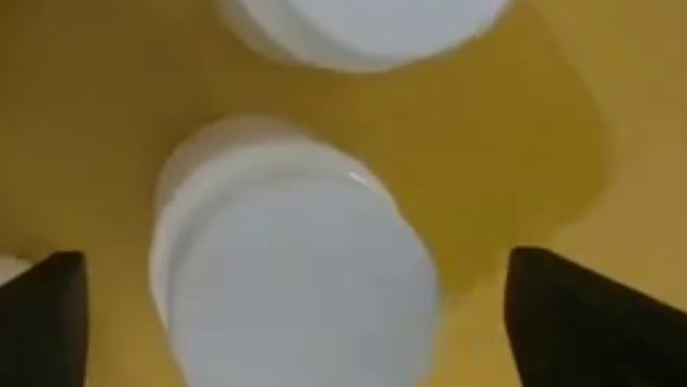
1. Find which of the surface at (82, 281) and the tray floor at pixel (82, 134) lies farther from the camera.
tray floor at pixel (82, 134)
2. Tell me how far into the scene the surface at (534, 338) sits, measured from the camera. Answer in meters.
0.102
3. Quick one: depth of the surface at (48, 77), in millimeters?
167
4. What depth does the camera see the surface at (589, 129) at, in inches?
7.5
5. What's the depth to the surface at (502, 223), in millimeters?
191
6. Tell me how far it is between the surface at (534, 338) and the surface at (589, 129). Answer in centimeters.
9.9
